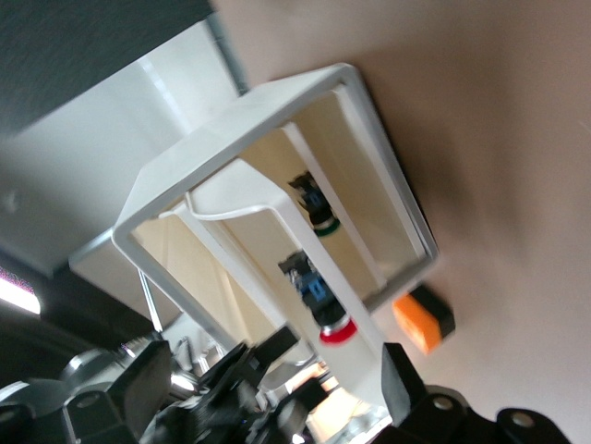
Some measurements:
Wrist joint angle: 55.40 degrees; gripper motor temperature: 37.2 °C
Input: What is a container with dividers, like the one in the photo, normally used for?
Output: It is normally used for storing small items and keeping them sorted.
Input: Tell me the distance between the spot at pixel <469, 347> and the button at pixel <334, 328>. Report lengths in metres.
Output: 0.401
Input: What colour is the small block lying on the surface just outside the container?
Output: Orange and black
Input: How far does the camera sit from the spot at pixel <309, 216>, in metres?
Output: 0.444
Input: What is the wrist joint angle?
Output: 55.40 degrees
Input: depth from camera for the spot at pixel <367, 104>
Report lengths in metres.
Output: 0.376
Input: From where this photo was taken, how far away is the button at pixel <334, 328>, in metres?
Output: 0.304
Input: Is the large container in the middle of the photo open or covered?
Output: It is open, with no lid over it.
